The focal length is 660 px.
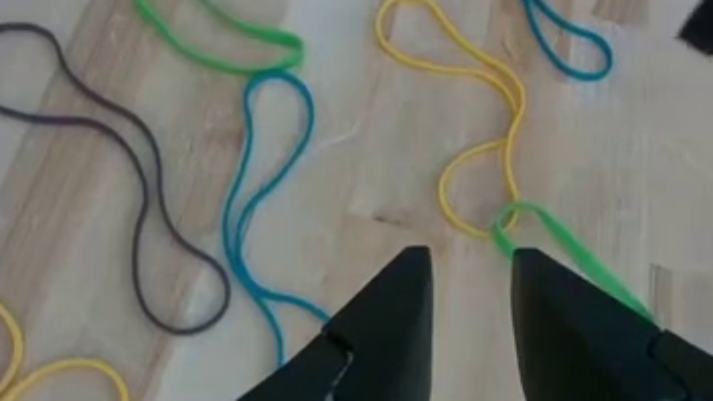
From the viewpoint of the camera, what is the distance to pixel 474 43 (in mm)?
302

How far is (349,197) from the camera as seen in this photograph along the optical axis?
0.856 feet

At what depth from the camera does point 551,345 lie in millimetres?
85

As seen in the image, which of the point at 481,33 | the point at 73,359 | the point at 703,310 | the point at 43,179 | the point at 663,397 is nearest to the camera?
the point at 663,397

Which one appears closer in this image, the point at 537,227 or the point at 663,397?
the point at 663,397

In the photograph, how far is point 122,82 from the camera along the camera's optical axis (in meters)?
0.263

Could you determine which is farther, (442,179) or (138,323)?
(442,179)

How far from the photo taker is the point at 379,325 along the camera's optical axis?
76 millimetres

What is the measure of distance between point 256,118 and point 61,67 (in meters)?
0.075

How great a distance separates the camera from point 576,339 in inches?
3.02

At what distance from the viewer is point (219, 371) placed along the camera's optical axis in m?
0.228

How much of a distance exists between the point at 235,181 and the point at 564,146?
0.143 metres

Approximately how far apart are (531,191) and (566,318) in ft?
0.666

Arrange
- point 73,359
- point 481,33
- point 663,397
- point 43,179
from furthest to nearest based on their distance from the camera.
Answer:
point 481,33
point 43,179
point 73,359
point 663,397

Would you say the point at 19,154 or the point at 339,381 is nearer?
the point at 339,381

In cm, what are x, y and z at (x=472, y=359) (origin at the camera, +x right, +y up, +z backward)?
(4.4, -5.9, -24.4)

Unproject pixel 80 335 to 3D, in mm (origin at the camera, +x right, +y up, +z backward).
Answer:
(-89, -43, -225)

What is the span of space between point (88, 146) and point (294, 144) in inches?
2.94

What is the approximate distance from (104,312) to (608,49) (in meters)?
0.253

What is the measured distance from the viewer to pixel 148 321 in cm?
23.1

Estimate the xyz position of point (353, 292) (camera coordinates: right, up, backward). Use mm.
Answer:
(0, -34, -246)

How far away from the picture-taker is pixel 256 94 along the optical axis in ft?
0.890

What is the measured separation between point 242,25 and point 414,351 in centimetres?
23.6
